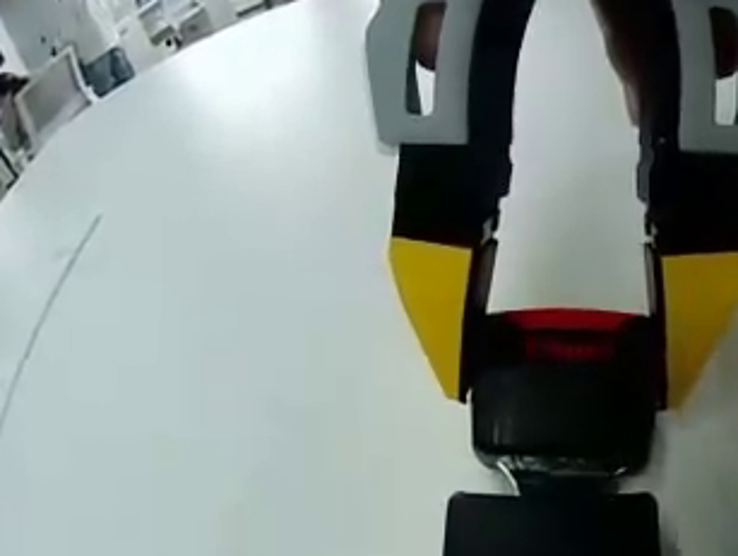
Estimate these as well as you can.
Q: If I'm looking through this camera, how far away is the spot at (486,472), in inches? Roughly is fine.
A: 5in.
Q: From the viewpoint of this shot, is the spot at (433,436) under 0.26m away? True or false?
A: True.
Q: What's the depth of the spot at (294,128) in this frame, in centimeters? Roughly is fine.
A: 32cm.
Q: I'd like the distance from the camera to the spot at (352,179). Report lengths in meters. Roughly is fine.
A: 0.26m.
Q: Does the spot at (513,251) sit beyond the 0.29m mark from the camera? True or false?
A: False.
